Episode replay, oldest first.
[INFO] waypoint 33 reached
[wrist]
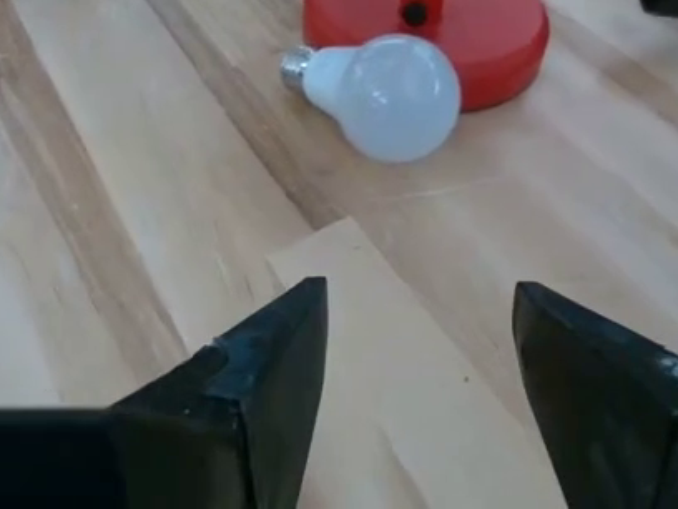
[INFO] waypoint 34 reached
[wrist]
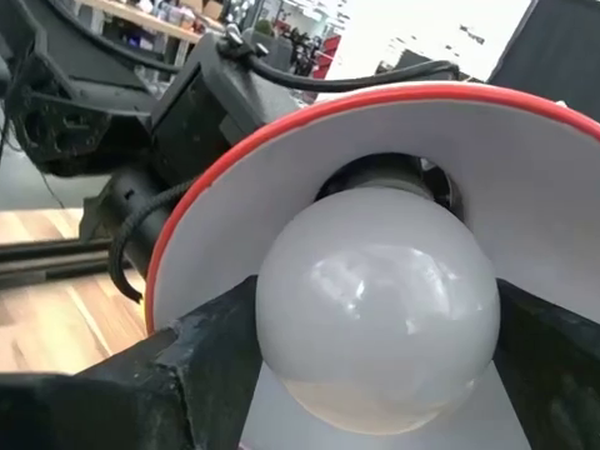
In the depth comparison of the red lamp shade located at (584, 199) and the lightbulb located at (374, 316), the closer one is the lightbulb.
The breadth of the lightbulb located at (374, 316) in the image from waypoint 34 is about 2 in.
